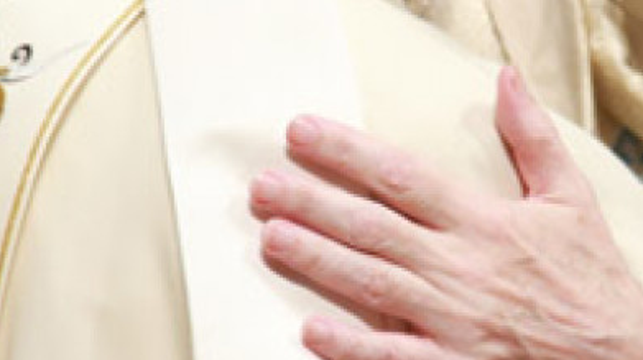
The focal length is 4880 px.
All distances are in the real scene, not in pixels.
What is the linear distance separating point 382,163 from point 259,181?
0.11 m

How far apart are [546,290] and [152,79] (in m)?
0.42

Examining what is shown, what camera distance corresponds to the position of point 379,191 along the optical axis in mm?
4263

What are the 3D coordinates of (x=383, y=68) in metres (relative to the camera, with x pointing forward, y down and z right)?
(4.40, -0.10, 0.06)

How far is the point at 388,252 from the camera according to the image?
4251 millimetres

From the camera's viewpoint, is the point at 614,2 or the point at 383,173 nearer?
the point at 383,173

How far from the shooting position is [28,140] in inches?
164

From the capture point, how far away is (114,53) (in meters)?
4.28

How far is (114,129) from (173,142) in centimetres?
7

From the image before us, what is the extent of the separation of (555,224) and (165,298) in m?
0.42

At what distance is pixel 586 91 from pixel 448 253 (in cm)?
184

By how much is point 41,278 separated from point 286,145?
276 millimetres

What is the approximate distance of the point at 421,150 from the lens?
171 inches

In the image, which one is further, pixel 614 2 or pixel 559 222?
pixel 614 2

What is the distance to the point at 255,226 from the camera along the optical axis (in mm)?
4200

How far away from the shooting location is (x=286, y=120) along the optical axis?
4.29 meters

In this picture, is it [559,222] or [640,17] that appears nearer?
[559,222]

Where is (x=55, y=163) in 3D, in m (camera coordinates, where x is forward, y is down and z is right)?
(4.18, -0.01, -0.23)

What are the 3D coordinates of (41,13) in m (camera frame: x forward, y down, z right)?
(4.33, -0.15, -0.25)

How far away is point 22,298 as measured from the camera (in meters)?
4.13

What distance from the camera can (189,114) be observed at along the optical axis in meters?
4.22
